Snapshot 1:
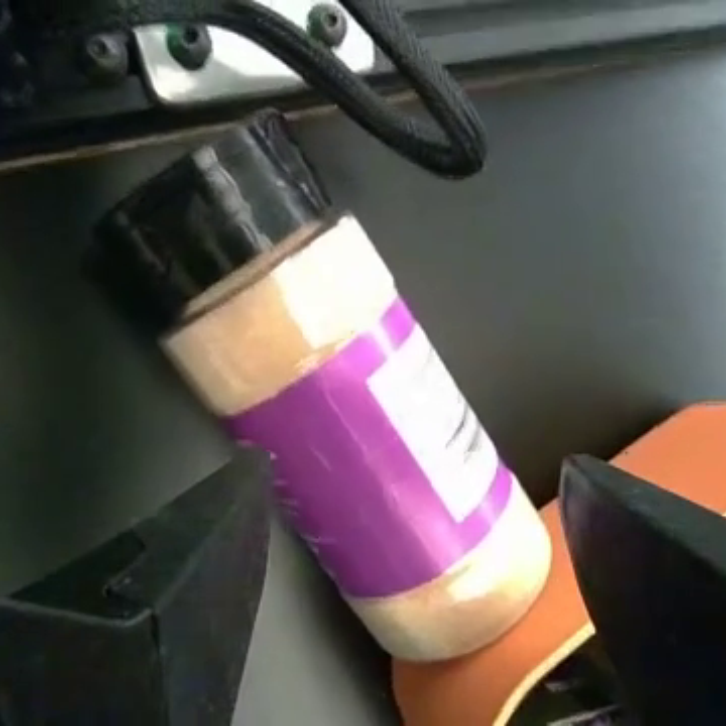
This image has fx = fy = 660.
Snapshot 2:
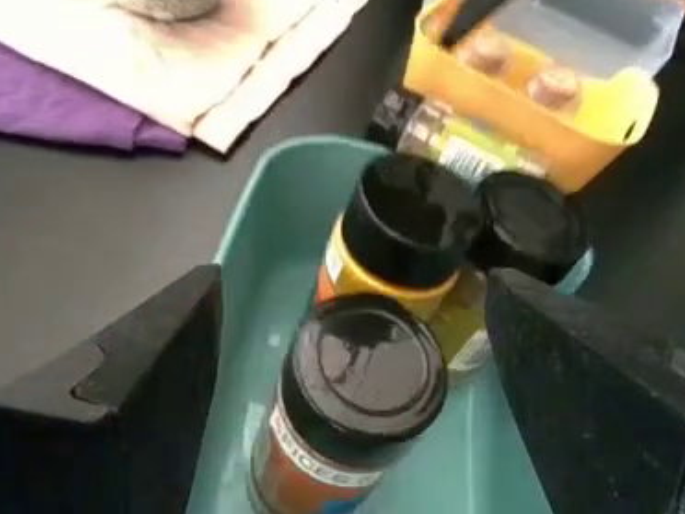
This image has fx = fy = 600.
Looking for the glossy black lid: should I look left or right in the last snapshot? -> Right.
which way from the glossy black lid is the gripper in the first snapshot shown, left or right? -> Right.
